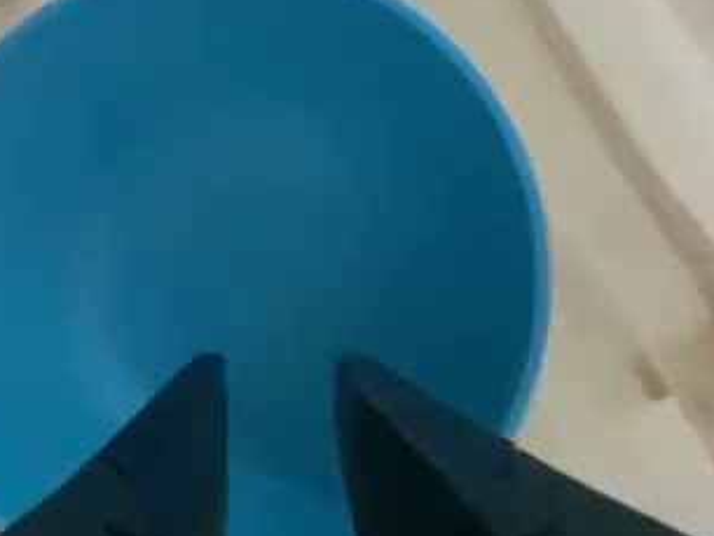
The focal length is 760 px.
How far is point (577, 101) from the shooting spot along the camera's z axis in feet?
1.263

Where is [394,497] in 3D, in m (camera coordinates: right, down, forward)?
(0.004, 0.025, 0.086)

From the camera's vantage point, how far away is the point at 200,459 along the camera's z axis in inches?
2.91

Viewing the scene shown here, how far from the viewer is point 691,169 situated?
380mm

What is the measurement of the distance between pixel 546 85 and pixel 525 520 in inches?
13.62

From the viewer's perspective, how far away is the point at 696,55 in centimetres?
38.6

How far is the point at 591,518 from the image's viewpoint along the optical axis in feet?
0.225

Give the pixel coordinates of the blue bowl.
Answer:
(230, 216)

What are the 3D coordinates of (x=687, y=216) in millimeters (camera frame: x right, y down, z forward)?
(148, -24, 378)

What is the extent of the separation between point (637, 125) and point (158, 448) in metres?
0.355

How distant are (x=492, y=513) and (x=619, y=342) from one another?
1.063 feet

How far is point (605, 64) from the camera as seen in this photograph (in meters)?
0.387

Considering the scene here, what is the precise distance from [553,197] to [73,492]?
342 millimetres

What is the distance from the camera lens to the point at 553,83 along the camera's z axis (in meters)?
0.386

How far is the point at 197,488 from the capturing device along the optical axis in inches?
2.72
